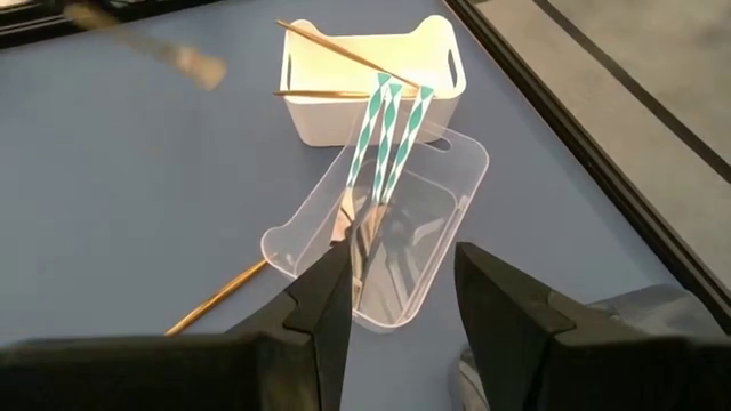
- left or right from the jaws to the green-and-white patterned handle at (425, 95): Right.
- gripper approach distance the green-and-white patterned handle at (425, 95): 27 centimetres.
